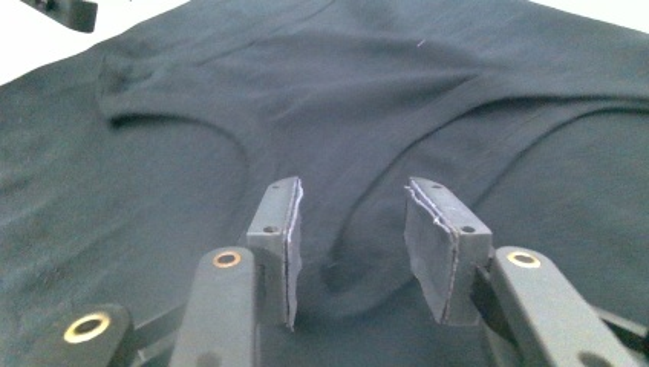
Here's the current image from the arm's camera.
<question>Nearer to camera: the spot at pixel (207, 35), or the spot at pixel (585, 288)?</question>
<answer>the spot at pixel (585, 288)</answer>
<question>Find the depth of the spot at pixel (326, 306).</question>
<answer>137 millimetres</answer>
<question>Give me the range from the camera to the spot at pixel (280, 107).</question>
<answer>210 millimetres</answer>
